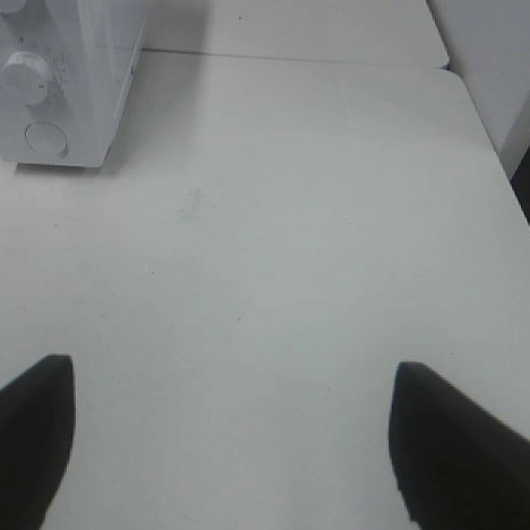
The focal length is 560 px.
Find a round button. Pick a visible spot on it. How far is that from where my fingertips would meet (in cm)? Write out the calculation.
Where the fingertips would meet: pixel (239, 397), depth: about 12.0 cm
Round button: pixel (46, 138), depth: about 49.9 cm
Forward = object depth - fingertip depth = 49.9 - 12.0 = 37.9 cm
Right of the fingertips: about -16.9 cm
Down from the fingertips: about -12.9 cm
Total distance = sqrt(forward^2 + right^2 + down^2) = sqrt(37.9^2 + (-16.9)^2 + (-12.9)^2) = 43.5 cm
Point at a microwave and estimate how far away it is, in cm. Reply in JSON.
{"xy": [28, 74], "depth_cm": 43.8}
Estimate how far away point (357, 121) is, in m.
0.61
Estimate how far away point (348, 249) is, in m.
0.49
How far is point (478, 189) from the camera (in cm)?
55.0
